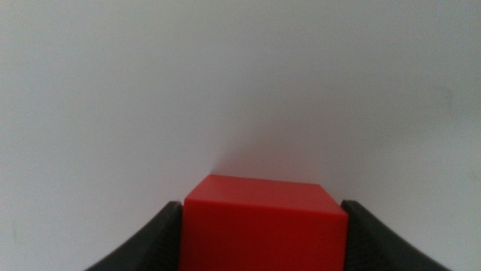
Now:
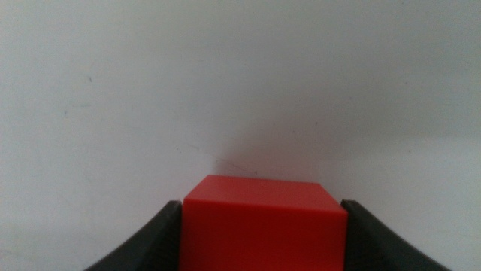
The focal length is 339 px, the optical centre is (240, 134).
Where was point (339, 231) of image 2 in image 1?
on the gripper
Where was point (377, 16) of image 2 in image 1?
out of view
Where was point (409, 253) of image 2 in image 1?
on the gripper
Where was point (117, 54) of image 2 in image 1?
out of view
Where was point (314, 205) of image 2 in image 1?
on the gripper
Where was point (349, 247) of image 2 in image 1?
on the gripper
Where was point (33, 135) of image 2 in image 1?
out of view
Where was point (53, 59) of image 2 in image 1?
out of view
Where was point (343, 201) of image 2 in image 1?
on the gripper
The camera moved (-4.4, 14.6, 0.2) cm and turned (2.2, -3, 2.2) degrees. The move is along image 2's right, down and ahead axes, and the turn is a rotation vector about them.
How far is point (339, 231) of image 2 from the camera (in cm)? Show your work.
In image 1: it moves with the camera, so can't triangulate
Depth by eye ≈ 10.7 cm
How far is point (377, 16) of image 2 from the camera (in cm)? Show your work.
In image 1: out of view, so can't triangulate
Depth by eye ≈ 15.0 cm
